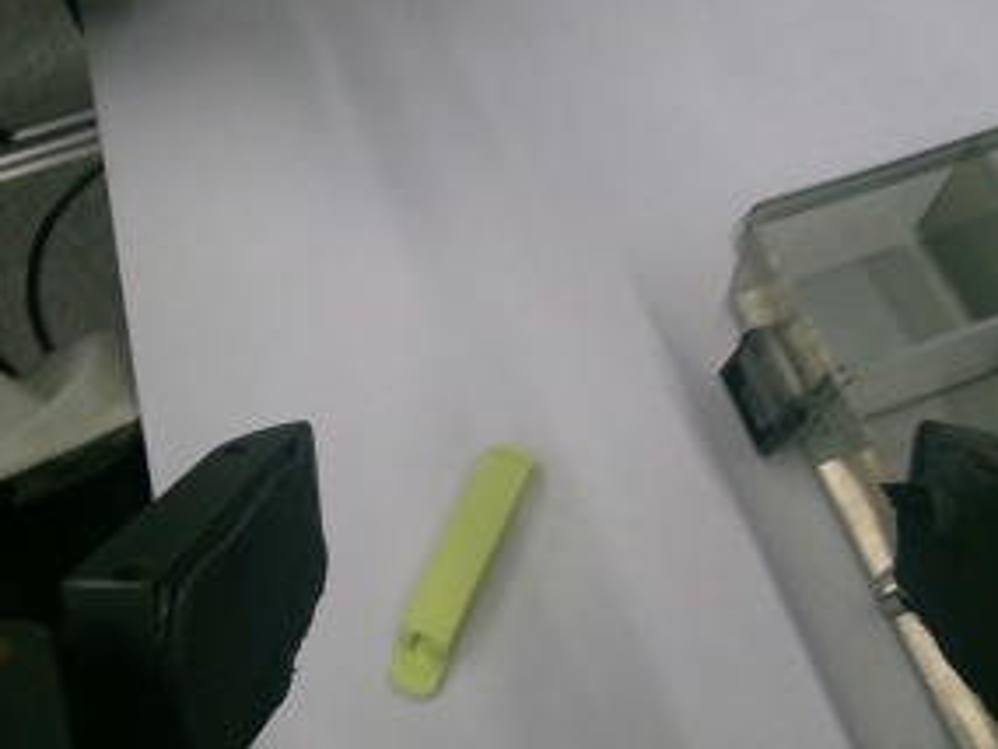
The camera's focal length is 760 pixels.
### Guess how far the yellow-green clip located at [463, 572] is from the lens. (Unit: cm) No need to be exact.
19 cm

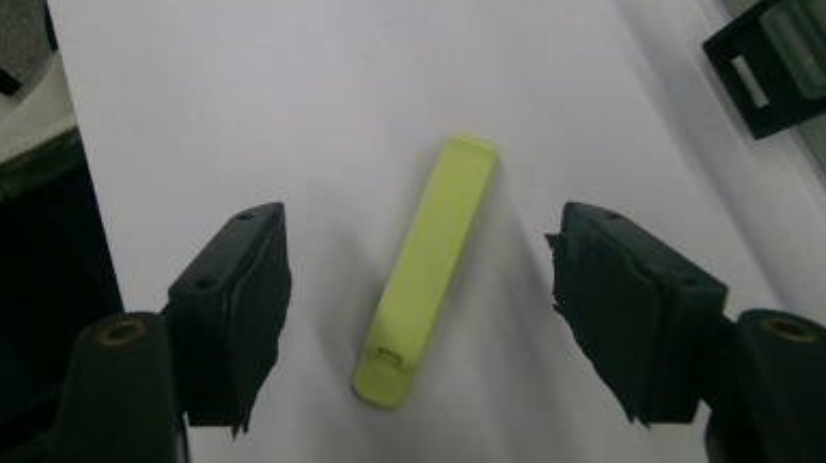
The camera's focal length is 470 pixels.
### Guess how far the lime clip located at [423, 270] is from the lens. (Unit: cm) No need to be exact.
11 cm

